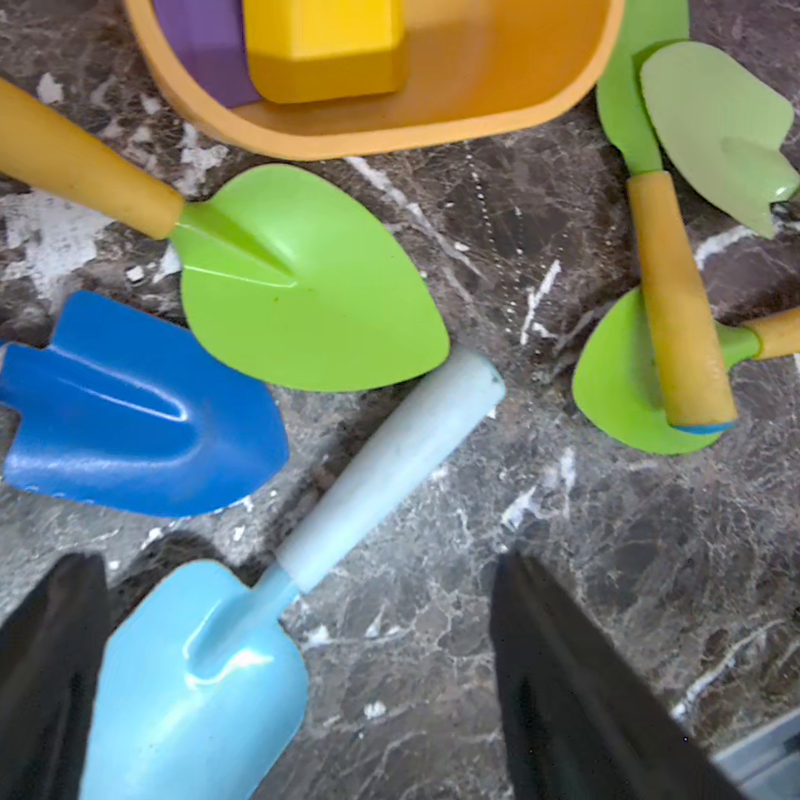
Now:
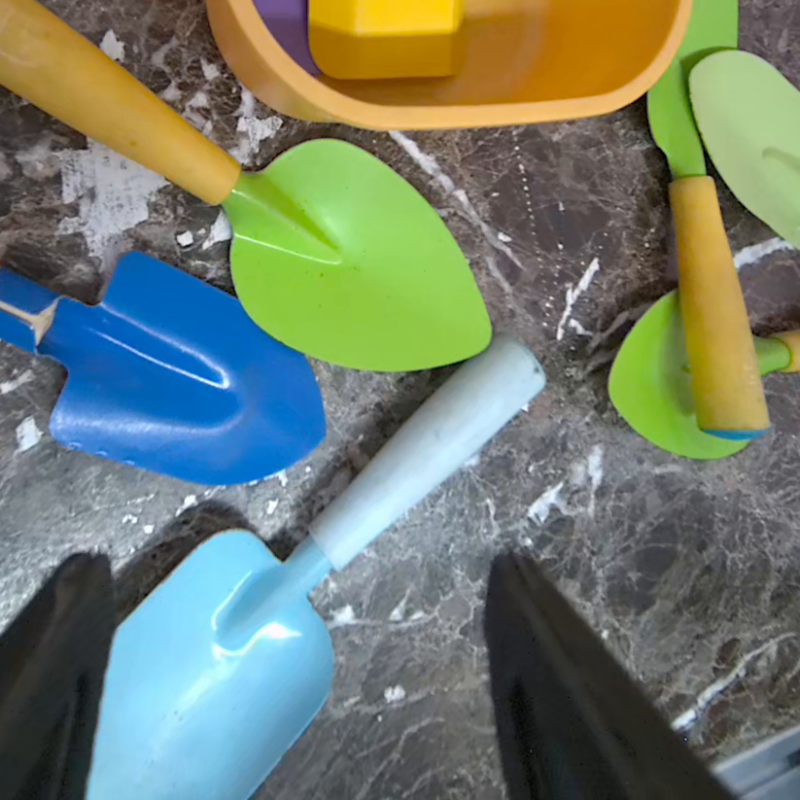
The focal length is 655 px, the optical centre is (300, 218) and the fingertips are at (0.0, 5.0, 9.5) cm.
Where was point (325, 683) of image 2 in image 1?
[302, 705]
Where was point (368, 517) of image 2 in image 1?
[336, 536]
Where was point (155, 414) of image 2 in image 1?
[112, 451]
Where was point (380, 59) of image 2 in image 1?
[320, 81]
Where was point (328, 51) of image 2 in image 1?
[266, 77]
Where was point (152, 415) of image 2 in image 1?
[109, 453]
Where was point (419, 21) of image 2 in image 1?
[357, 40]
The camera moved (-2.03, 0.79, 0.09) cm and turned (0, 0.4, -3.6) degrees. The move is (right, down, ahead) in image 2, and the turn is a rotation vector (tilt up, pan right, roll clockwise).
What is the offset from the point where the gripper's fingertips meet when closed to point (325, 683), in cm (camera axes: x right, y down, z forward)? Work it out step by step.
Match in image 1: (302, 705)
Lens distortion: small
Without the rotation = (302, 705) rotated by (0, -0.4, 3.6) degrees = (267, 704)
Shift in x = 267 - 325 = -58 px
Pixels from centre = 267 - 300 = -33 px
Depth = (focal length · move right - pixels from centre · move ahead) / shift = (655 · (-2.03) - (-33) · 0.09) / (-58) = (-1329.65 - (-2.97)) / (-58) = -1326.68 / (-58) = 22.9 cm
Right of the camera ≈ 0.9 cm
Down from the camera ≈ 15.3 cm
From the fingertips = (right, down, depth) - fingertips = (0.9, 15.3, 22.9) - (0.0, 5.0, 9.5) = (0.9, 10.3, 13.4) cm
Would closing now pinch that exact spot? no
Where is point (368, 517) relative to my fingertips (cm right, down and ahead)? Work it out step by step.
Match in image 1: (336, 536)
Lens distortion: small
Without the rotation = (336, 536) rotated by (0, -0.4, 3.6) degrees = (311, 537)
Shift in x = 311 - 368 = -57 px
Pixels from centre = 311 - 300 = 11 px
Depth = (focal length · move right - pixels from centre · move ahead) / shift = (655 · (-2.03) - 11 · 0.09) / (-57) = (-1329.65 - 0.99) / (-57) = -1330.64 / (-57) = 23.3 cm
Right of the camera ≈ 2.5 cm
Down from the camera ≈ 10.0 cm
From the fingertips = (right, down, depth) - fingertips = (2.5, 10.0, 23.3) - (0.0, 5.0, 9.5) = (2.5, 5.0, 13.8) cm
Would closing now pinch that exact spot? no
